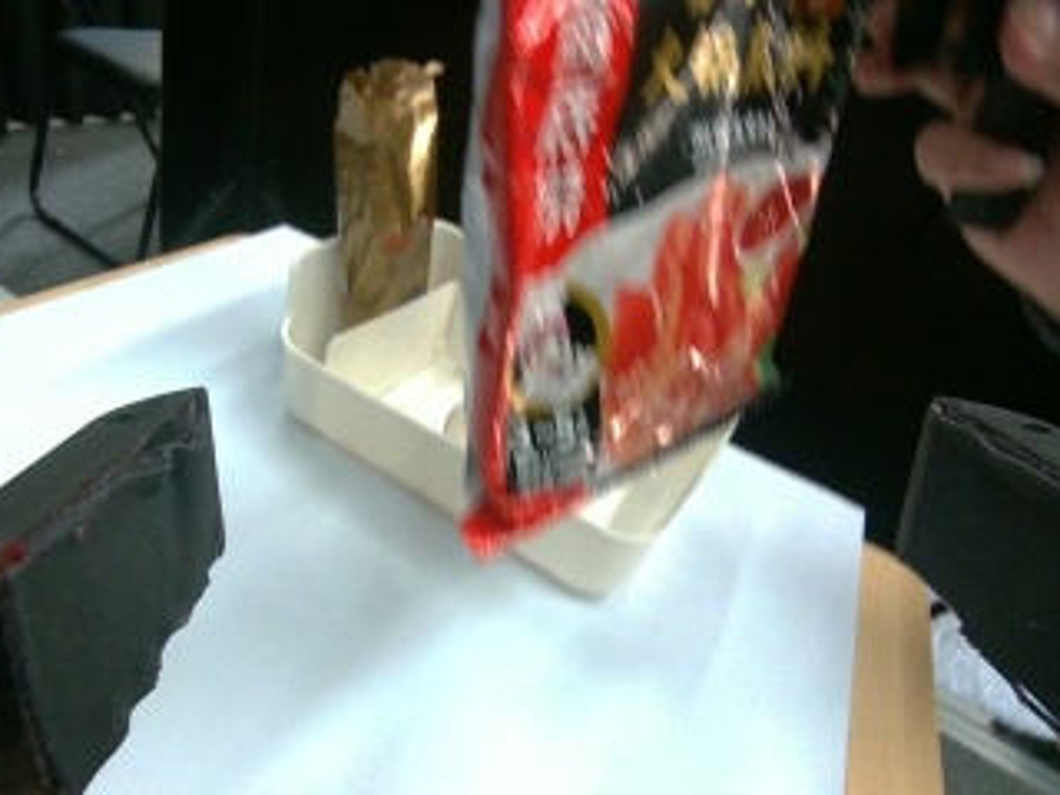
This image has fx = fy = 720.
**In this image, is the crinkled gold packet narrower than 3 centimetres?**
No

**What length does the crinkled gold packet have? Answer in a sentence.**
The longest side of the crinkled gold packet is approximately 13.3 centimetres.

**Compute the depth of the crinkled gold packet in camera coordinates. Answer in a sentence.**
The distance between the lens and the crinkled gold packet is 37.0 centimetres.

